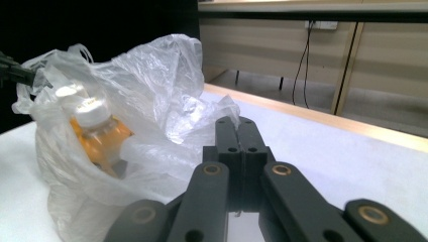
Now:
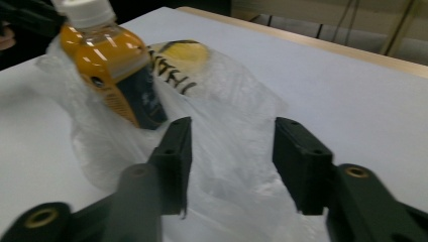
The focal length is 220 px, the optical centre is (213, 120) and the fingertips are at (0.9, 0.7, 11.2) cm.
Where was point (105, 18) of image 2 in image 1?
[105, 117]
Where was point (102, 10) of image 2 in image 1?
[103, 112]
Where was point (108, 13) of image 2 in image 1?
[107, 113]
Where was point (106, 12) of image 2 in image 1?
[106, 113]
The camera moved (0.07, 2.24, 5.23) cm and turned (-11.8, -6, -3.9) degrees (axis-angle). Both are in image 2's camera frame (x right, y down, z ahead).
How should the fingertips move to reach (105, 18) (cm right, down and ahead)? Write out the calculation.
Same point in image 1: (105, 117)
Lens distortion: small
Without the rotation = (105, 117) rotated by (11.8, 6, 3.9) degrees = (132, 66)
Disparity in y = 66 - 18 = 48 px
Pixels from centre = 66 - 120 = -54 px
Depth = (focal length * move down - pixels from centre * move ahead) / disparity = (220 * 2.24 - (-54) * 5.23) / 48 = (492.8 - (-282.42)) / 48 = 775.22 / 48 = 16.2 cm
Right of the camera ≈ -8.0 cm
Down from the camera ≈ -7.6 cm
Offset = (right, down, depth) - fingertips = (-8.0, -7.6, 16.2) - (0.9, 0.7, 11.2) = (-8.9, -8.3, 5.0) cm
If I closed now, would that point be between the fingertips? no
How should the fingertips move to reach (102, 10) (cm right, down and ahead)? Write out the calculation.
Same point in image 1: (103, 112)
Lens distortion: small
Without the rotation = (103, 112) rotated by (11.8, 6, 3.9) degrees = (130, 60)
Disparity in y = 60 - 10 = 50 px
Pixels from centre = 60 - 120 = -60 px
Depth = (focal length * move down - pixels from centre * move ahead) / disparity = (220 * 2.24 - (-60) * 5.23) / 50 = (492.8 - (-313.8)) / 50 = 806.6 / 50 = 16.1 cm
Right of the camera ≈ -8.2 cm
Down from the camera ≈ -8.2 cm
Offset = (right, down, depth) - fingertips = (-8.2, -8.2, 16.1) - (0.9, 0.7, 11.2) = (-9.1, -8.9, 4.9) cm
If I closed now, would that point be between the fingertips? no
